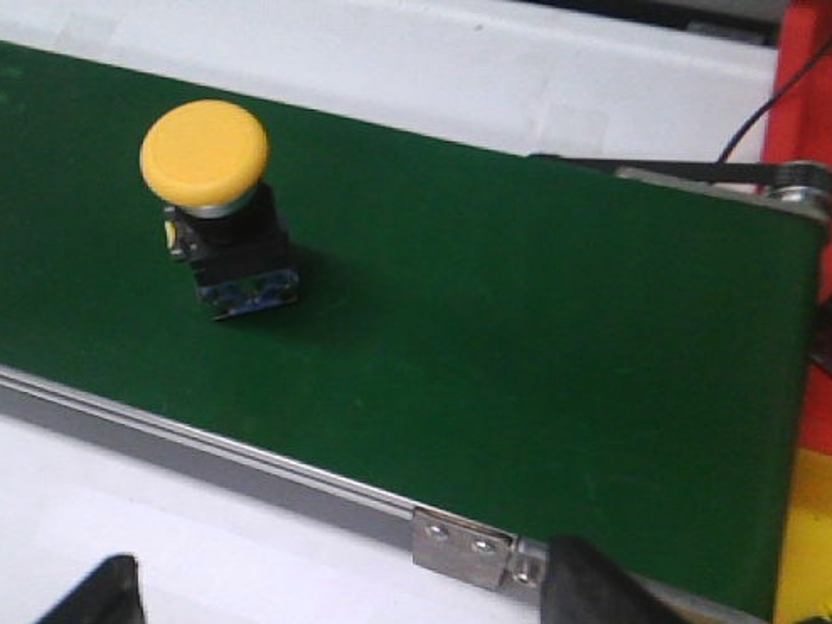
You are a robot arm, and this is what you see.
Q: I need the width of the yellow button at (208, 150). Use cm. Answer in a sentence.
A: The width of the yellow button at (208, 150) is 3.5 cm.
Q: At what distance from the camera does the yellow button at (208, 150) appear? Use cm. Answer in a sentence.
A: The depth of the yellow button at (208, 150) is 23.4 cm.
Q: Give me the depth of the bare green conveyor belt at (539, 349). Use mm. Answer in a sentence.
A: The estimated depth of the bare green conveyor belt at (539, 349) from the camera is 291 mm.
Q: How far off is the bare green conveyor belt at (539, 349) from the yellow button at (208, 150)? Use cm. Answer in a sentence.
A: The distance from the yellow button at (208, 150) to the bare green conveyor belt at (539, 349) is 13.3 cm.
